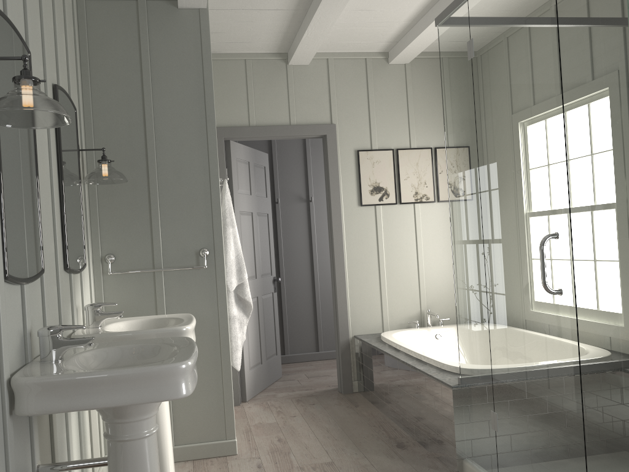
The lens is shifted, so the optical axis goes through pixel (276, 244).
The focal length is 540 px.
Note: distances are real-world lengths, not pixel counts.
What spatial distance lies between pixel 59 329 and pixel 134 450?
474mm

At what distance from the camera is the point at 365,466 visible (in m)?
2.98

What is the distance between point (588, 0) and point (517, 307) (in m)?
1.17

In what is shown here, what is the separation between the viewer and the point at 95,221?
10.3 feet

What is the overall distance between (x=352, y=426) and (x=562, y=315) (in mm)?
1977

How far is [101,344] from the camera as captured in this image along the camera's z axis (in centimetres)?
210

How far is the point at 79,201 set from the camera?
278 cm

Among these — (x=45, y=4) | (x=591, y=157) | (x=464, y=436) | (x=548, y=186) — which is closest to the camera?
(x=591, y=157)

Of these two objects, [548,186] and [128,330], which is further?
[128,330]

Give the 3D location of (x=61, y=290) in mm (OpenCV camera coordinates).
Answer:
(-911, 194, 2303)

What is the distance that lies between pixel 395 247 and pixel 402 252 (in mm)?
67

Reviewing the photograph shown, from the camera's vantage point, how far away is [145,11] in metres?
3.20

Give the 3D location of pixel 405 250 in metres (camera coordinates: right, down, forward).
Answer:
(1.07, 0.05, 4.52)

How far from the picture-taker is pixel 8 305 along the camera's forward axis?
5.47ft

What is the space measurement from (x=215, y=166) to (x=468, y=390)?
1.87m

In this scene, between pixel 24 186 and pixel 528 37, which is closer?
pixel 24 186

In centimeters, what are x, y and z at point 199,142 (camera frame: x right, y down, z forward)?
(-46, -61, 325)

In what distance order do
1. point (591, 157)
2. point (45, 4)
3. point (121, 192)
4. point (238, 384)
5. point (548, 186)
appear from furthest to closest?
point (238, 384), point (121, 192), point (45, 4), point (548, 186), point (591, 157)

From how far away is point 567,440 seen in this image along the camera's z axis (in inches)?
78.8

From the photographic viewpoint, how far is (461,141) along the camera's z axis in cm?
263

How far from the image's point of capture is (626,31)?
1.62 meters

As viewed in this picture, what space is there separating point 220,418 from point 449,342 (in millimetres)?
2032

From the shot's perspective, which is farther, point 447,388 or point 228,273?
point 228,273
